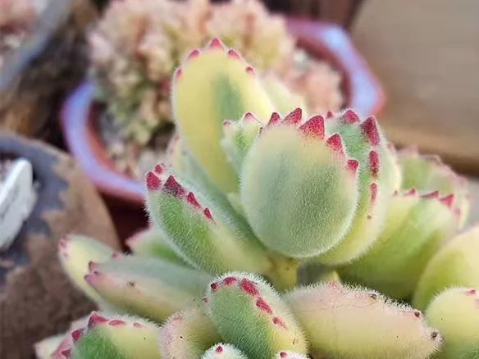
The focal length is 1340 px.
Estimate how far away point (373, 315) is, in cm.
19.5
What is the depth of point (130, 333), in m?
0.20
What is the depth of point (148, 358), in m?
0.20
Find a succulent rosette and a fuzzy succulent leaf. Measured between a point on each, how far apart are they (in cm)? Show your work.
Succulent rosette: at (300, 327), depth ≈ 19.9 cm
Fuzzy succulent leaf: at (213, 105), depth ≈ 21.9 cm
Offset in the image plane ≈ 3.9 cm
Depth offset = 21.9 - 19.9 = 2.0 cm
Distance = sqrt(offset in the image plane^2 + depth offset^2) = sqrt(3.9^2 + 2.0^2) = 4.4 cm
